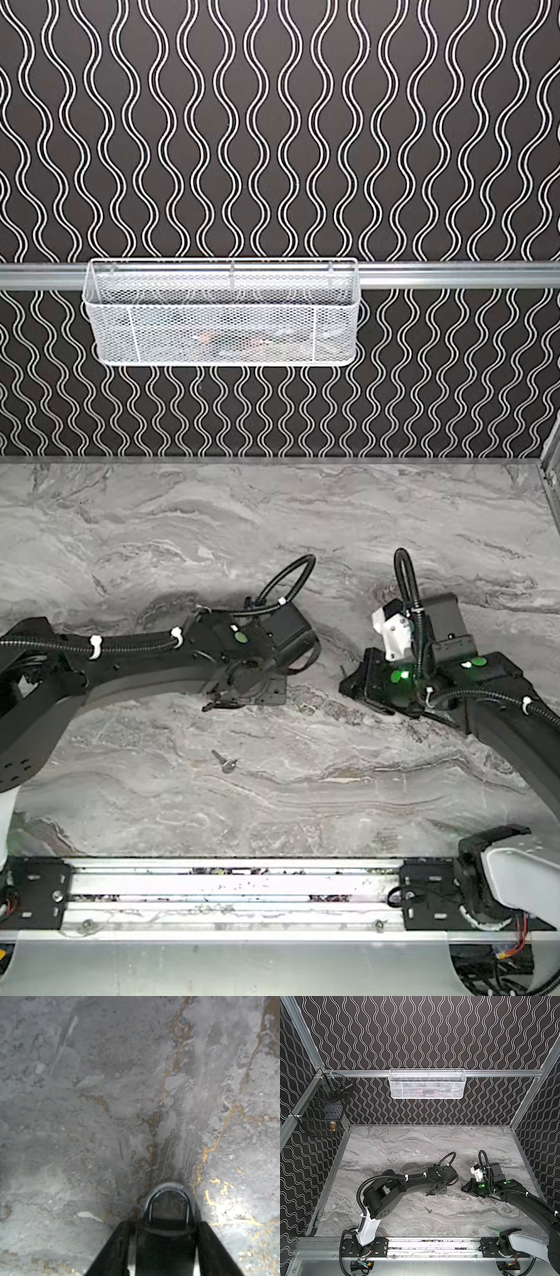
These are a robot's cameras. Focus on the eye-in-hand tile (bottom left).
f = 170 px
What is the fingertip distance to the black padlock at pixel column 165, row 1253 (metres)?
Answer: 0.009 m, roughly.
